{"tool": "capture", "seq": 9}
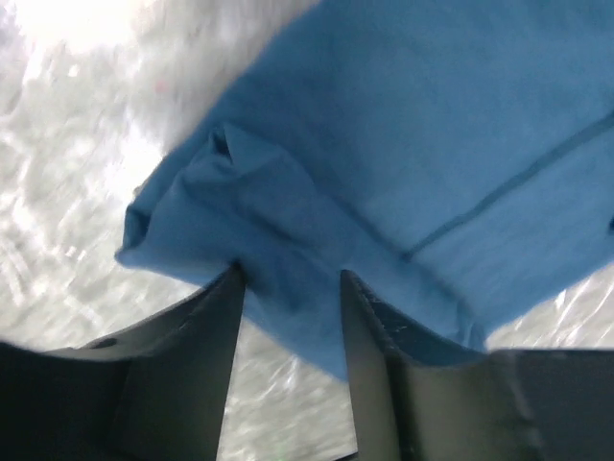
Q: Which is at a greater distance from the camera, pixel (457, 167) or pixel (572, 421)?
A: pixel (457, 167)
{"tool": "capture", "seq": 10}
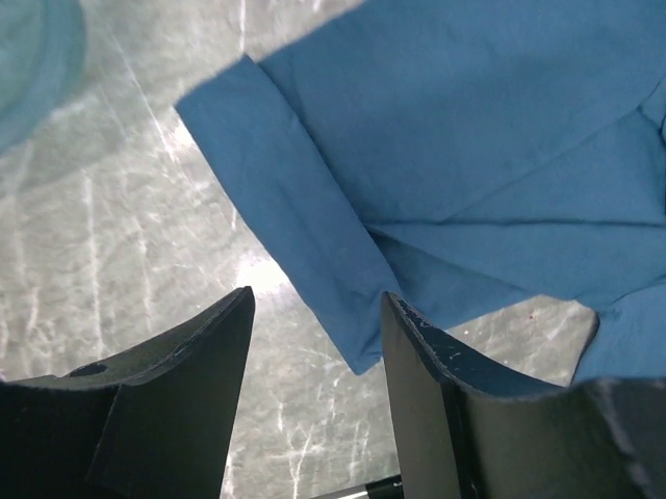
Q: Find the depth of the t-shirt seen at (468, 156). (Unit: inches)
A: 10.9
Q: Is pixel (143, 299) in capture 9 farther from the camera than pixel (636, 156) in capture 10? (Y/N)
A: N
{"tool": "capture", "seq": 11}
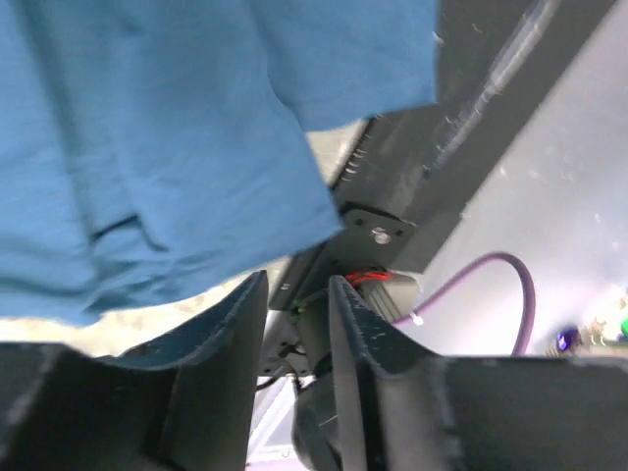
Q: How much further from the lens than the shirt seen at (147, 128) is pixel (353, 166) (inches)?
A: 2.2
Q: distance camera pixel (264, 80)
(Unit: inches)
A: 8.5
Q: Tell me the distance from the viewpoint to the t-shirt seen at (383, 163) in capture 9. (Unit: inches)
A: 6.7
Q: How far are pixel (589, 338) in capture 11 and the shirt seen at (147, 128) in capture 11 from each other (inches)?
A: 25.6
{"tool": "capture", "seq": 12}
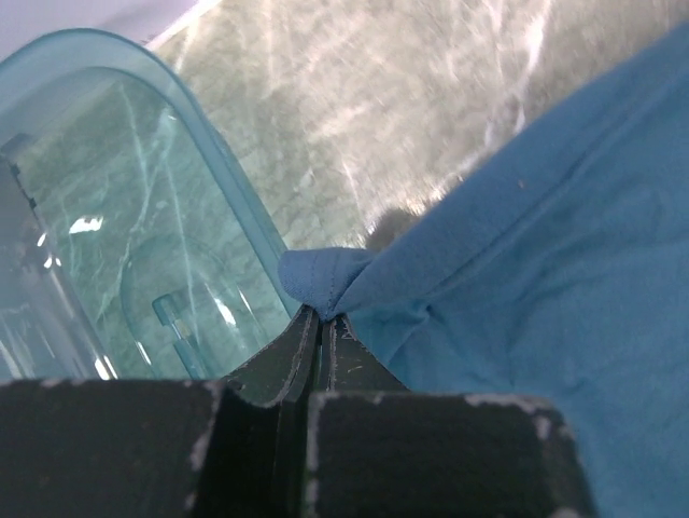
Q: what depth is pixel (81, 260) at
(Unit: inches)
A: 12.2
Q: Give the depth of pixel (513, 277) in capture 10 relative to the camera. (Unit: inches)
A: 11.9
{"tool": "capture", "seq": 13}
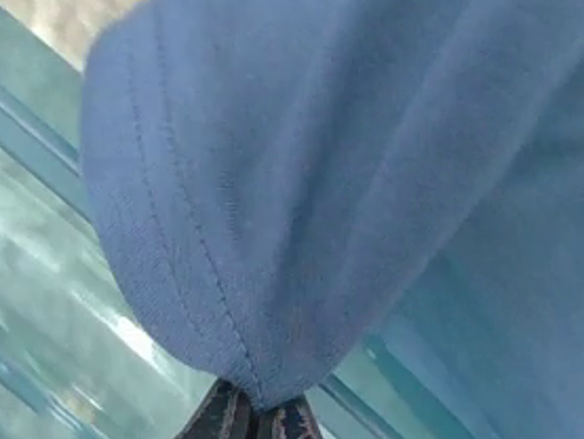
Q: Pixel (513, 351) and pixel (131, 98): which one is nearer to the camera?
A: pixel (131, 98)
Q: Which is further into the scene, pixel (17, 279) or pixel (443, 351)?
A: pixel (17, 279)
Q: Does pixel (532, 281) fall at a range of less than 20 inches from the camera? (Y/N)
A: Y
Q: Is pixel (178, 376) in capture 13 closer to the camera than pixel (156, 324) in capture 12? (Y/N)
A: Y
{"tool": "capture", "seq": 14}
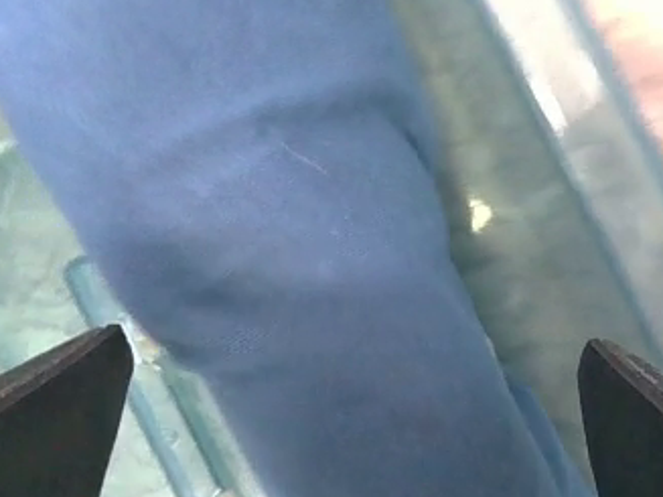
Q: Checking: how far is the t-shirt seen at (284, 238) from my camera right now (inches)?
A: 6.0
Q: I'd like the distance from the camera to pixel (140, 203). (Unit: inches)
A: 6.0
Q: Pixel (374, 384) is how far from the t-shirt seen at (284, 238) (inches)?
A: 1.3
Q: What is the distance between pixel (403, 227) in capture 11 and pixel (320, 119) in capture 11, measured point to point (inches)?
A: 4.6
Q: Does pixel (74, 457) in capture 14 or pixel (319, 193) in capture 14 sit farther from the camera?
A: pixel (319, 193) in capture 14
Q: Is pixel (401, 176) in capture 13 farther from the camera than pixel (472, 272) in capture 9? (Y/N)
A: N
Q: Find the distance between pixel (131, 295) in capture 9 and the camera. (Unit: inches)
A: 7.2
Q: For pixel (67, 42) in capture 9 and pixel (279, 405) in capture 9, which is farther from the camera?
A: pixel (279, 405) in capture 9
